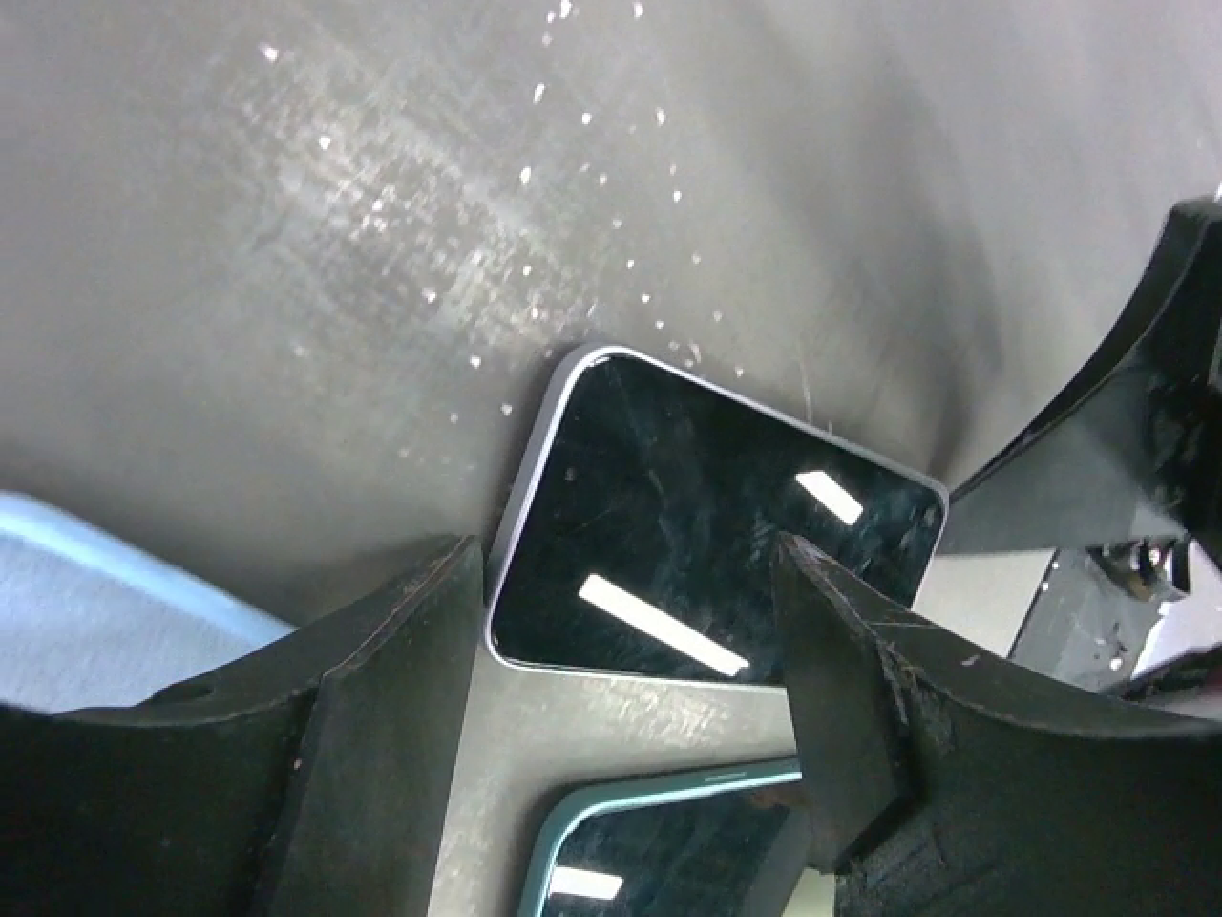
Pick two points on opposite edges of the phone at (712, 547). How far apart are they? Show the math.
True span ≈ 6.9 cm
Endpoints: (666, 676), (764, 407)
Apparent span = √((764 − 666)² + (676 − 407)²) = 286 px
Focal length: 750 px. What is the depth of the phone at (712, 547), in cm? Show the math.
Depth = focal length × true span / apparent span = 750 × 6.9 / 286 = 18.1 cm
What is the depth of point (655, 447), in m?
0.16
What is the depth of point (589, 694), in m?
0.18
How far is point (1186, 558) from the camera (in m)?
0.34
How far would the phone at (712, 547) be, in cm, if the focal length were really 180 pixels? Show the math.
Depth = focal length × true span / apparent span = 180 × 6.9 / 286 = 4.3 cm
